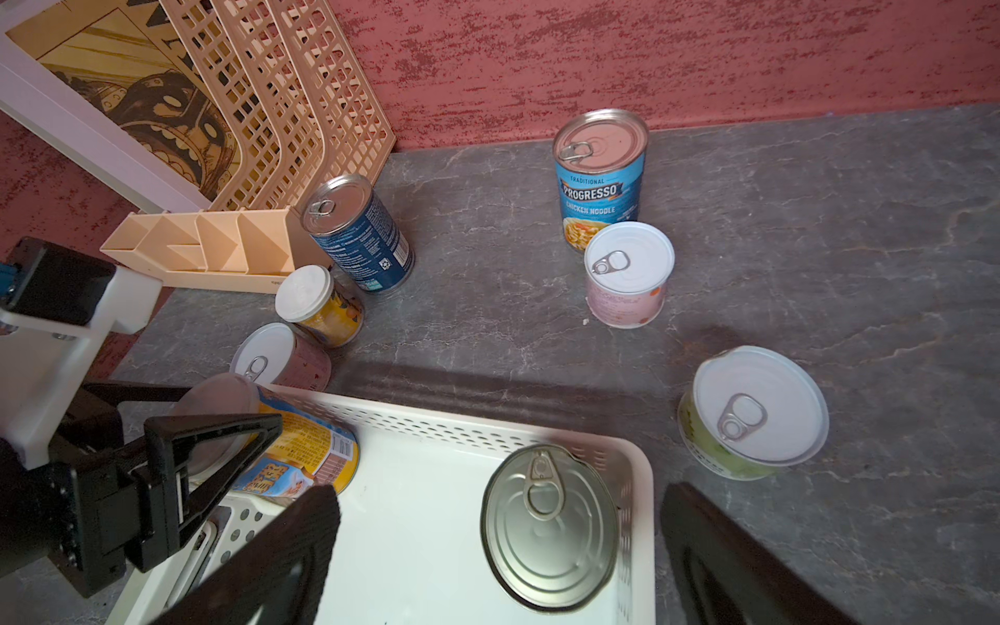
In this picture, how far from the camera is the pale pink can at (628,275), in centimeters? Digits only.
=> 30.6
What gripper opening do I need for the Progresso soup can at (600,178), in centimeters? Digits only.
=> 7.6
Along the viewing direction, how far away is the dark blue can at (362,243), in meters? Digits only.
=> 0.385
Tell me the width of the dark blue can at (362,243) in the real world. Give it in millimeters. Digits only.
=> 80
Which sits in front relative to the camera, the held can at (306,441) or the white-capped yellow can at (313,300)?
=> held can
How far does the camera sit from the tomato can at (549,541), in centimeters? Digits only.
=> 18.4
